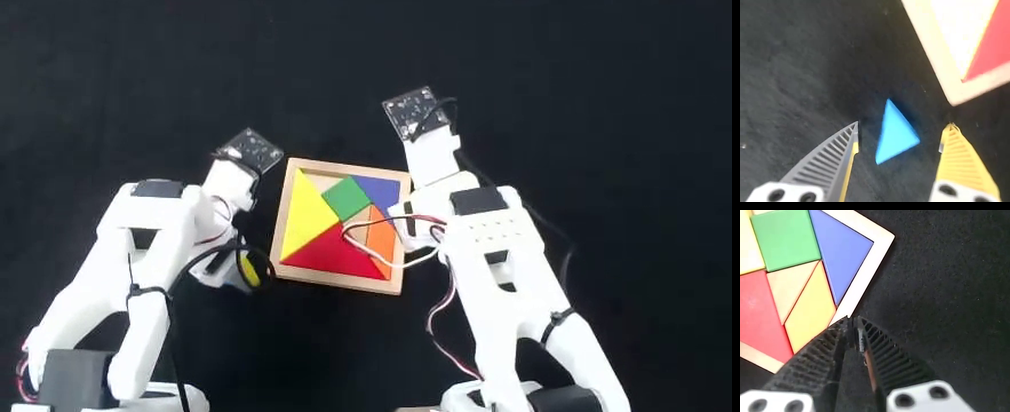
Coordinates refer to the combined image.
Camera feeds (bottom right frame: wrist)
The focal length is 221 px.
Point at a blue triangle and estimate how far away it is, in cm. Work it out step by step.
Position in the image: (842, 257)
Opposite edges: (821, 255), (872, 241)
Size in pixels = √((872 - 821)² + (255 - 241)²) = 53 px
True size ≈ 3.6 cm
Distance = focal length × true size / size in pixels = 221 × 3.6 / 53 = 15.0 cm
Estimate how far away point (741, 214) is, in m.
0.151
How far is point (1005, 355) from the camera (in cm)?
16.7
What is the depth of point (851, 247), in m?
0.153
